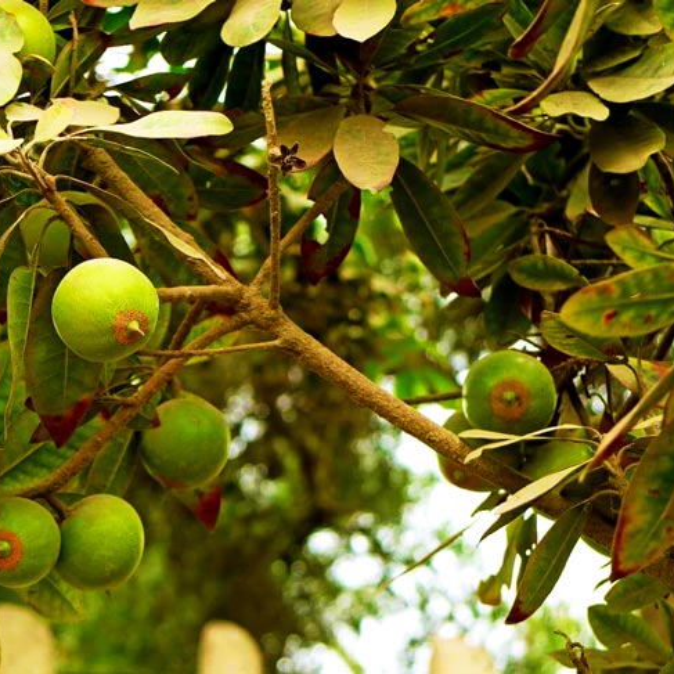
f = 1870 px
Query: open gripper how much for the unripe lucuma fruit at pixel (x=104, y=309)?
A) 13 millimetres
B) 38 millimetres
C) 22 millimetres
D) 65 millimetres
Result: D) 65 millimetres
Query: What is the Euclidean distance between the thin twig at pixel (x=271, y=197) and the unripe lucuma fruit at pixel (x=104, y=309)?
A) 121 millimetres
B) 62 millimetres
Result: A) 121 millimetres
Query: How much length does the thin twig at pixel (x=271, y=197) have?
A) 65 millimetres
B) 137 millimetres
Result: B) 137 millimetres
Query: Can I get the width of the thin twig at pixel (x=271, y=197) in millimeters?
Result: 7 millimetres
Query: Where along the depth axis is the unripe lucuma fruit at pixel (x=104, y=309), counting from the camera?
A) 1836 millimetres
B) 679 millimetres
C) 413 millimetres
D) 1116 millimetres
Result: D) 1116 millimetres
